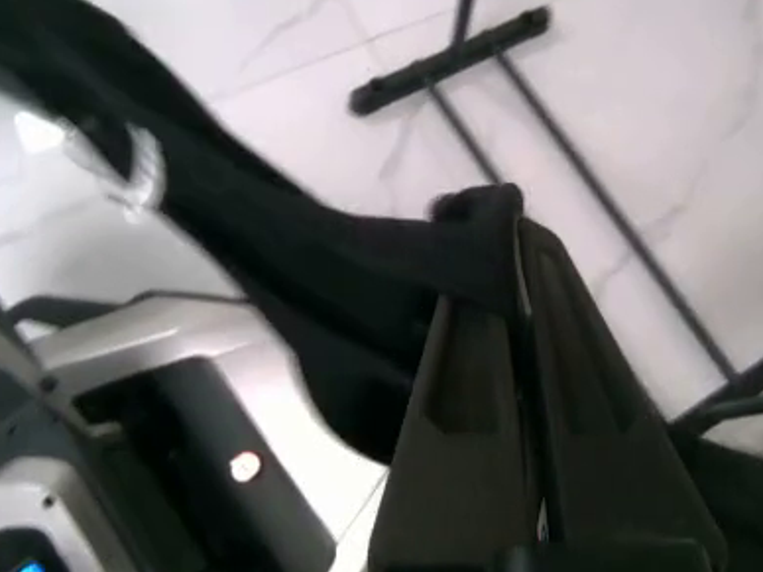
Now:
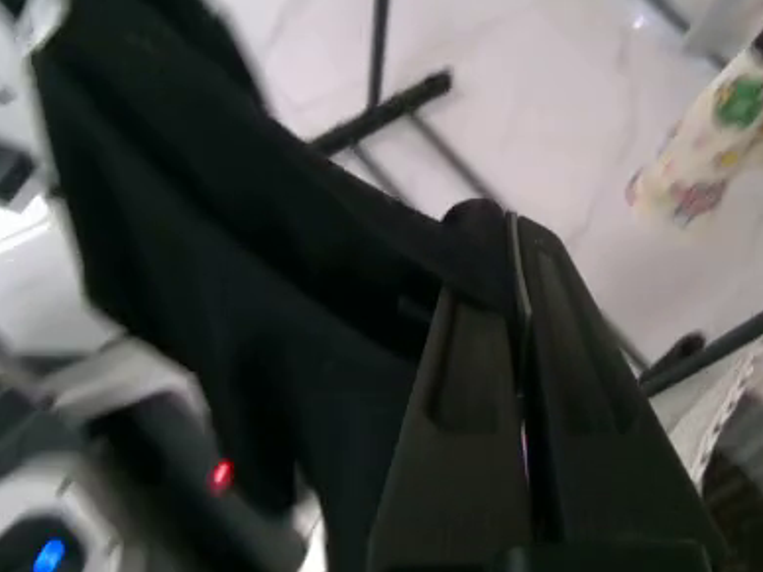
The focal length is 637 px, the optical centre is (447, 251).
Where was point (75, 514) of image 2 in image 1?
[62, 528]
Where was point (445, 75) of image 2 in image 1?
[542, 13]
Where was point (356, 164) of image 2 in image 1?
[433, 108]
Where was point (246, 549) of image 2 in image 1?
[268, 549]
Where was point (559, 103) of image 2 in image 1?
[670, 57]
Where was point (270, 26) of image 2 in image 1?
out of view
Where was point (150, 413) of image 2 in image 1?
[177, 383]
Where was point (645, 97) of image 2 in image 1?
out of view
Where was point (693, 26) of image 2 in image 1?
out of view
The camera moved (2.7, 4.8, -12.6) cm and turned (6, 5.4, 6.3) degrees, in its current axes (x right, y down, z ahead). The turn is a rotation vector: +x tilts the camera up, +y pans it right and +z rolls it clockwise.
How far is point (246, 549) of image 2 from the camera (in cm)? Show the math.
Match in image 1: (268, 549)
Lens distortion: small
Corrected for the turn = (268, 549) rotated by (-6, -5.4, -6.3) degrees = (230, 669)
Parallax in y = 669 - 549 = 120 px
Pixels from centre = 669 - 251 = 418 px
Depth = (focal length * move down - pixels from centre * move ahead) / parallax = (637 * 4.8 - 418 * (-12.6)) / 120 = (3057.6 - (-5266.8)) / 120 = 8324.4 / 120 = 69.4 cm
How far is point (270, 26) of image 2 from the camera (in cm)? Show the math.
Match in image 1: out of view, so can't triangulate
Depth by eye: about 134.0 cm
